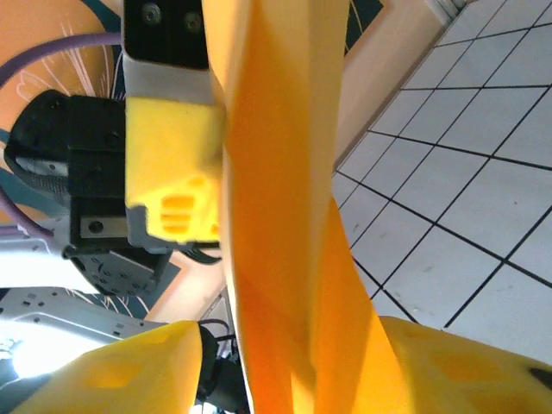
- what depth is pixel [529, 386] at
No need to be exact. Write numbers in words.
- six centimetres
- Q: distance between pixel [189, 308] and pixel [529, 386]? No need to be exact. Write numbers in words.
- eighty centimetres
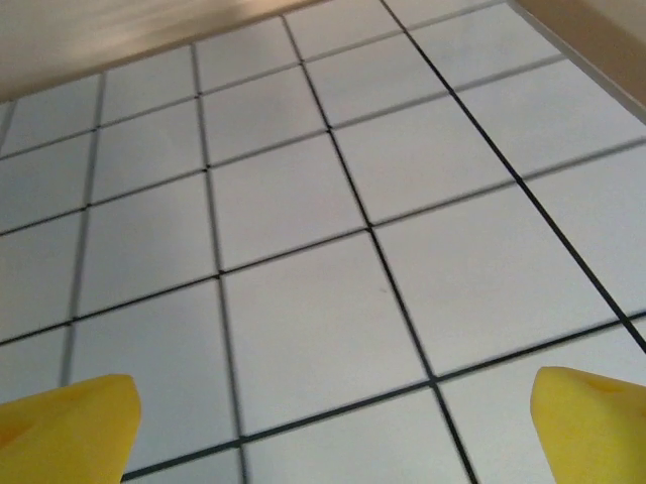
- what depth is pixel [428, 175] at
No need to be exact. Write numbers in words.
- twenty-seven centimetres
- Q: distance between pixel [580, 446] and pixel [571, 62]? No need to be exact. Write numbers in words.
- thirty-three centimetres
